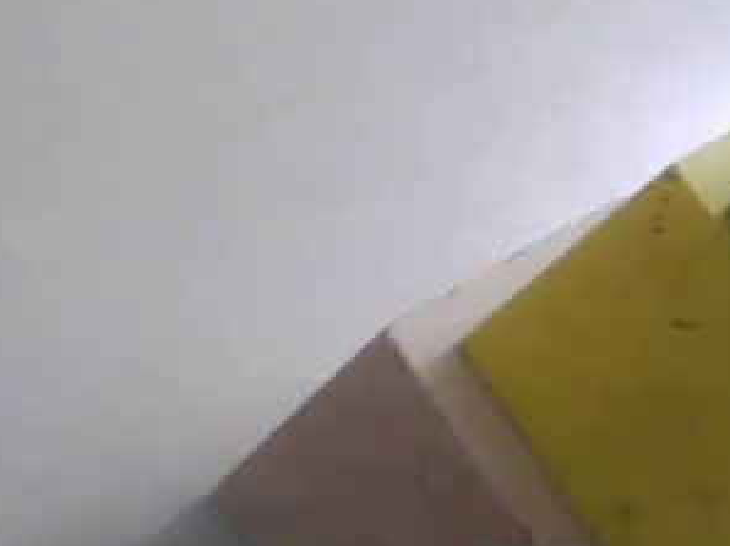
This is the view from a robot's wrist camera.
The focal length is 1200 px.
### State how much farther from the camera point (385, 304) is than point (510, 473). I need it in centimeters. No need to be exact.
11 centimeters.

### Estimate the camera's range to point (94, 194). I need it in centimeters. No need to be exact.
29 centimeters.

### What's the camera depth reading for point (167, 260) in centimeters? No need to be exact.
29 centimeters.

